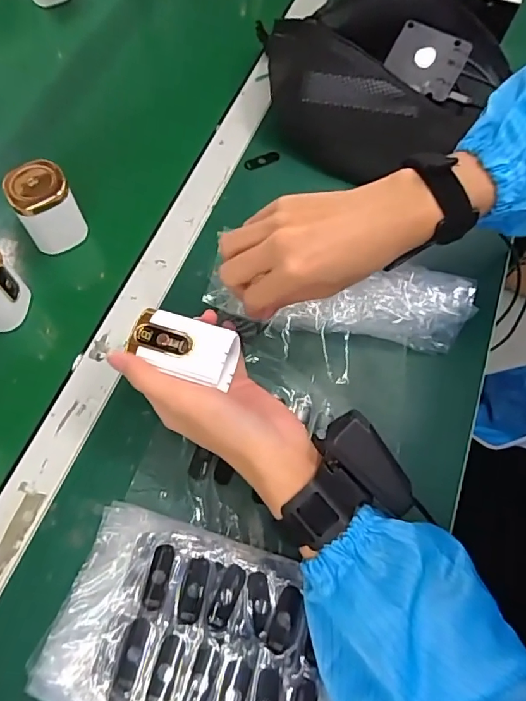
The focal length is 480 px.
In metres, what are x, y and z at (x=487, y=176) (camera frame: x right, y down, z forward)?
(0.155, -0.123, 0.342)

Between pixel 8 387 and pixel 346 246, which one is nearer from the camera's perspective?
pixel 346 246

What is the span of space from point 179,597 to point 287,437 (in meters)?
0.128

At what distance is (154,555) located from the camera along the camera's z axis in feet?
1.115

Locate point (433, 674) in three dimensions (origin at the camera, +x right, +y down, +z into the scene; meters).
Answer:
(0.091, 0.174, 0.276)

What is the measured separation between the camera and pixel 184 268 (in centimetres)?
47.5

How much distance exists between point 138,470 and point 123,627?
111 millimetres

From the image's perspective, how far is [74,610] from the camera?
1.071 feet

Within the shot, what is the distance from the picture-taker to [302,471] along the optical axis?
32.7 cm

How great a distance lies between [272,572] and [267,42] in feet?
1.928

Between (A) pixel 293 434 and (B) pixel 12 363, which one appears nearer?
(A) pixel 293 434

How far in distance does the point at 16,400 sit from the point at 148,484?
0.571ft

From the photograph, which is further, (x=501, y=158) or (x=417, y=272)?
(x=417, y=272)

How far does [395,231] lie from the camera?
0.346 m

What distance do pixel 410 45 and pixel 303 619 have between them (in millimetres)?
562

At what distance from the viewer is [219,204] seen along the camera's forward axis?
50.8 cm

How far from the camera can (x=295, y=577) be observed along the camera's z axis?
0.347 metres

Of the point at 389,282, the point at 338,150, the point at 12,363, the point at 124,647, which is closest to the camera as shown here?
the point at 124,647

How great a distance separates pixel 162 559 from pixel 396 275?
0.293 meters

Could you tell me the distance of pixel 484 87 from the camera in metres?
0.528

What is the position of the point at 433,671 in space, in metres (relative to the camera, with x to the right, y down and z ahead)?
(0.091, 0.173, 0.277)

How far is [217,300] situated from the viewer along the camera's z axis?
1.434 feet

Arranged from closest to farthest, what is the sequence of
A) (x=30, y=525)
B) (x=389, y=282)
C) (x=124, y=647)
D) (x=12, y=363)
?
(x=124, y=647) → (x=30, y=525) → (x=389, y=282) → (x=12, y=363)
